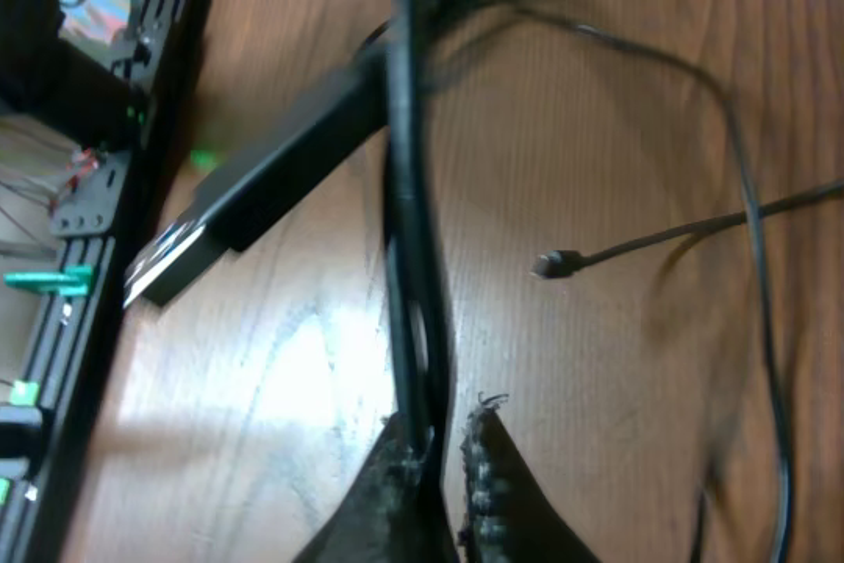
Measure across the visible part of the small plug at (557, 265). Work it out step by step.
Actual span ≈ 2.6 cm
Edges: (533, 265), (583, 265)
Apparent span = 583 - 533 = 50 px
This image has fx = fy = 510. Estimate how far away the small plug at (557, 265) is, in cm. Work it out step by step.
Depth = focal length * actual span / apparent span = 510 * 2.6 / 50 = 26.5 cm
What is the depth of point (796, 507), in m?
0.21
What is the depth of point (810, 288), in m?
0.23
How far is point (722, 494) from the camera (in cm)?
21.7
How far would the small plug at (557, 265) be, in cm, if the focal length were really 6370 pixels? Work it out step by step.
Depth = focal length * actual span / apparent span = 6370 * 2.6 / 50 = 331.2 cm
